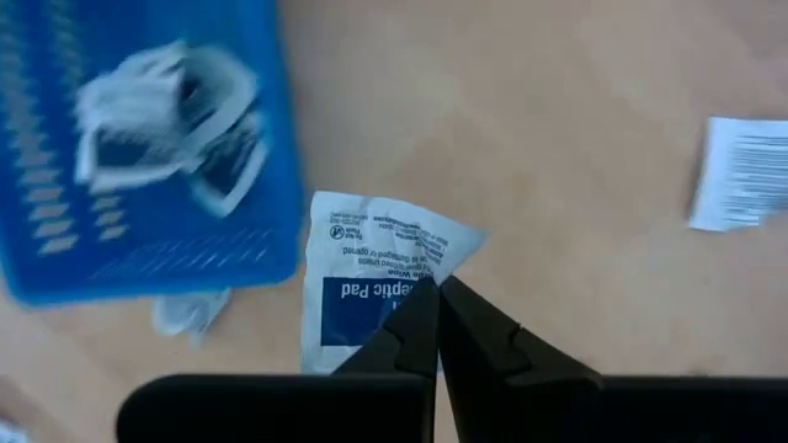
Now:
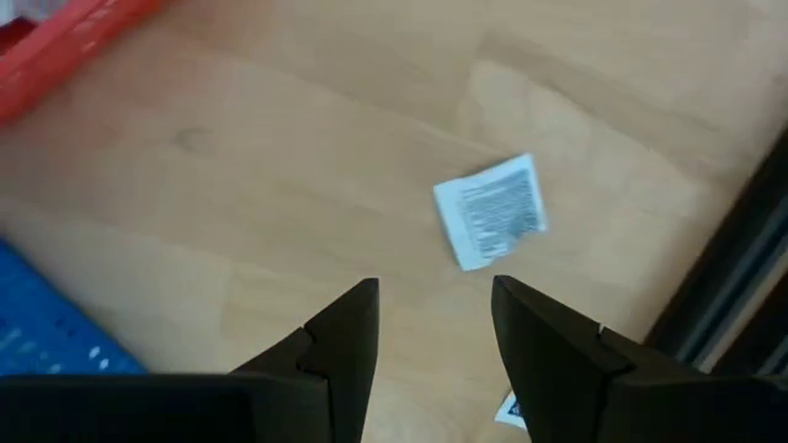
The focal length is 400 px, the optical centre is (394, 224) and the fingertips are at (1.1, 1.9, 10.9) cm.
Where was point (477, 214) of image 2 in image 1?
[743, 166]
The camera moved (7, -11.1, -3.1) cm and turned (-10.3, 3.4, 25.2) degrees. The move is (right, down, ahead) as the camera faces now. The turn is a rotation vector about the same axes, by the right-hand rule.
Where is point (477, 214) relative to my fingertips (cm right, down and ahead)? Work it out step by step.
Same point in image 1: (743, 166)
Lens distortion: small
Without the rotation = (743, 166) rotated by (10.3, -3.4, -25.2) degrees = (654, -49)
Parallax in y = -49 - 214 = -263 px
Pixels from centre = -49 - 224 = -273 px
Depth = (focal length × move down - pixels from centre × move ahead) / parallax = (400 × (-11.1) - (-273) × (-3.1)) / (-263) = (-4440 - 846.3) / (-263) = -5286.3 / (-263) = 20.1 cm
Right of the camera = (x - centre x) × depth / focal length = (477 - 394) × 20.1 / 400 = 4.2 cm
Down from the camera = (y - centre y) × depth / focal length = (214 - 224) × 20.1 / 400 = -0.5 cm
From the fingertips = (right, down, depth) - fingertips = (4.2, -0.5, 20.1) - (1.1, 1.9, 10.9) = (3.1, -2.4, 9.2) cm
Between the fingers? no
